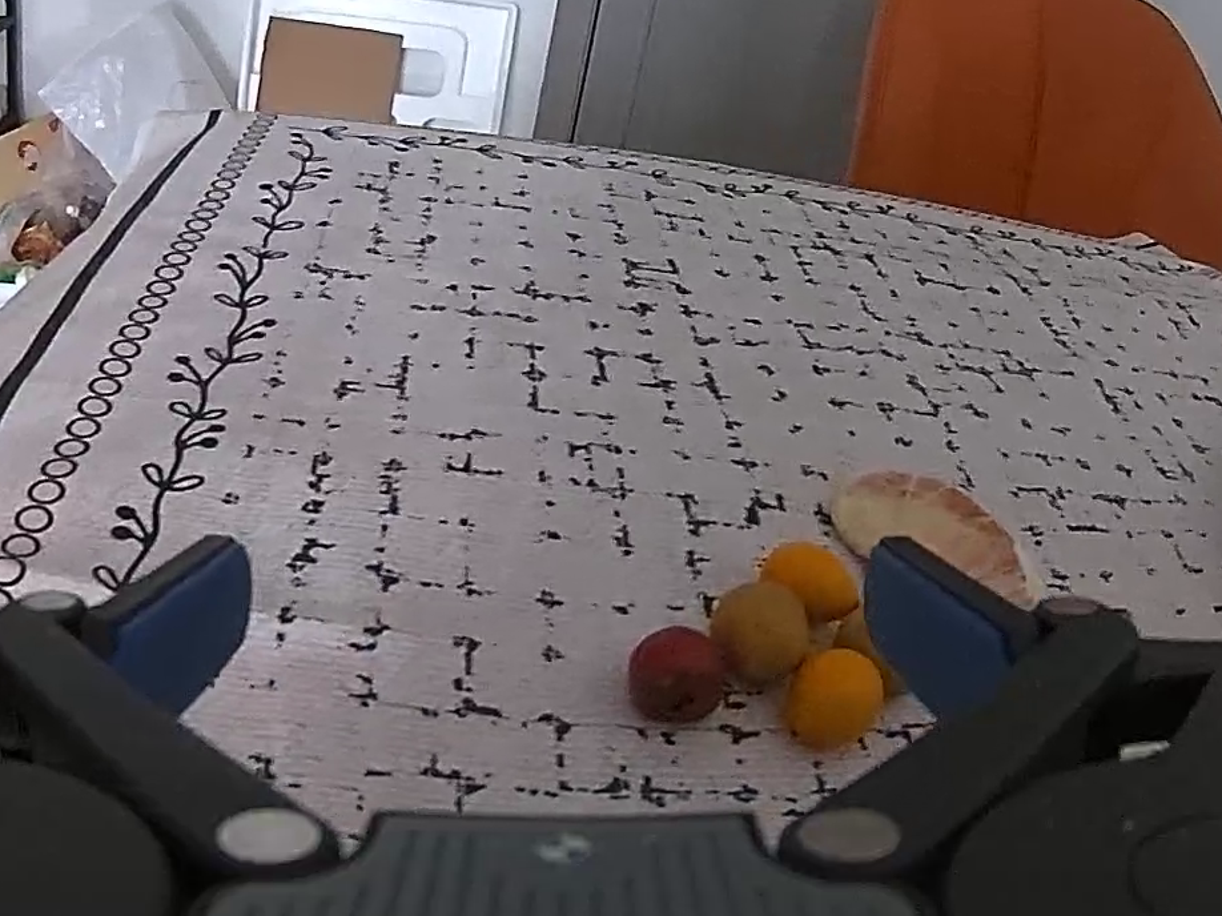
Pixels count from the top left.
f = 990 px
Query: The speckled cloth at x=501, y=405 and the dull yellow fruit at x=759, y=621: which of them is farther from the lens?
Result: I think the speckled cloth.
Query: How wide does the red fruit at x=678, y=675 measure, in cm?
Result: Maybe 2.3 cm.
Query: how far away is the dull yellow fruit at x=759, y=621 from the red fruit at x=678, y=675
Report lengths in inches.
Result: I get 1.2 in.
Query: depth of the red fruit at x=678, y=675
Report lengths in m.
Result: It's roughly 0.222 m from the lens.
